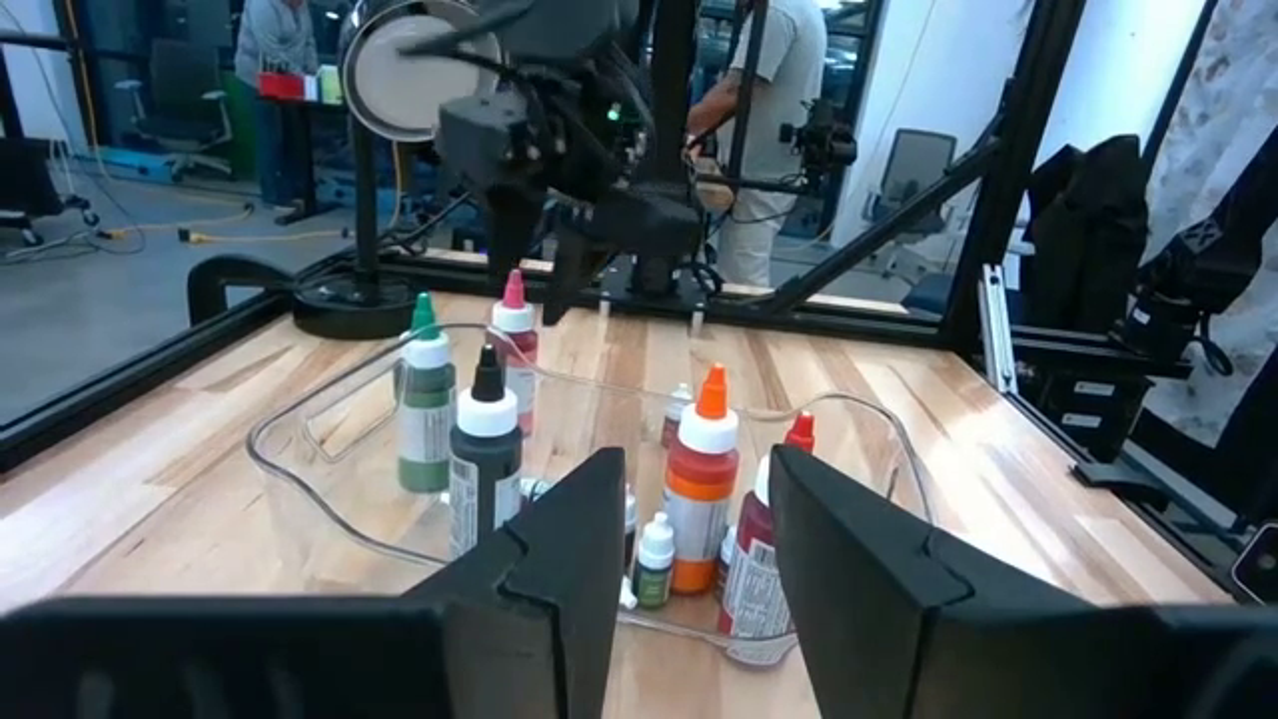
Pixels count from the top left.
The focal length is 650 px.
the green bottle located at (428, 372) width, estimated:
3.0 centimeters.
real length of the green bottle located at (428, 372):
11.9 centimeters.
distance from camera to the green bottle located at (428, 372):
36.4 centimeters.
